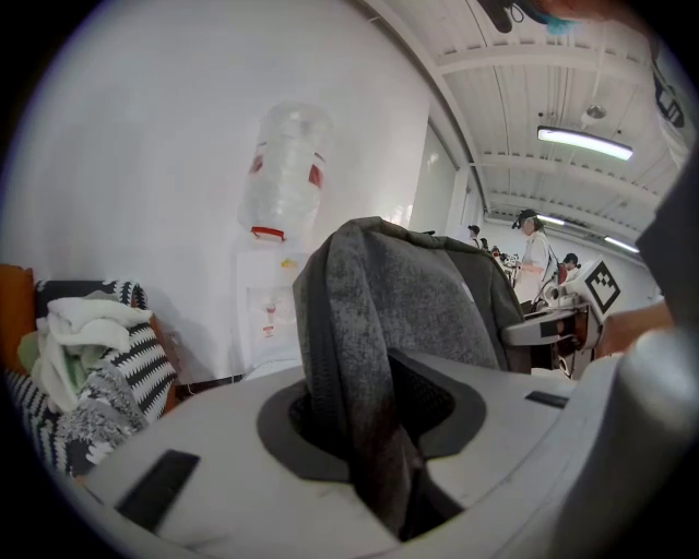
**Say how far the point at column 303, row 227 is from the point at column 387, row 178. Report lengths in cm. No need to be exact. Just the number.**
76

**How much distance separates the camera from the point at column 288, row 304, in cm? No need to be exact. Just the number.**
48

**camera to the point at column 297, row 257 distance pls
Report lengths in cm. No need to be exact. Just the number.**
46

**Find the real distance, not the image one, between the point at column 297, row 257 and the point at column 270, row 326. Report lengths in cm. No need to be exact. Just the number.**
23

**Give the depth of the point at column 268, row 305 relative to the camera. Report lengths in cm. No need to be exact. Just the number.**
43

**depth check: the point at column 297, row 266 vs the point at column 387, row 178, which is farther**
point at column 387, row 178

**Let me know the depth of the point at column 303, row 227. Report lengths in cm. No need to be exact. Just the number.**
50

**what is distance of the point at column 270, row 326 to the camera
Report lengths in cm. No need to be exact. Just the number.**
46

